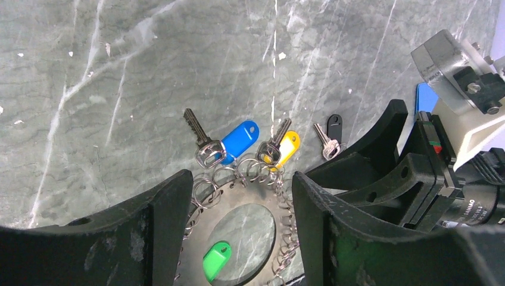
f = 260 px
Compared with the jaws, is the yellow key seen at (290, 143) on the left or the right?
right
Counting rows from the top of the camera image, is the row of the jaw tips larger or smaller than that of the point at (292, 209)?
smaller
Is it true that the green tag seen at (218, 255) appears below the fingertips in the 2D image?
yes
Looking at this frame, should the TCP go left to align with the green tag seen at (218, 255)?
yes
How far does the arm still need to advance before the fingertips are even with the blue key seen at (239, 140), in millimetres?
about 65 millimetres
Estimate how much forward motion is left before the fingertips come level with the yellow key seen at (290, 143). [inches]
about 3.4 inches
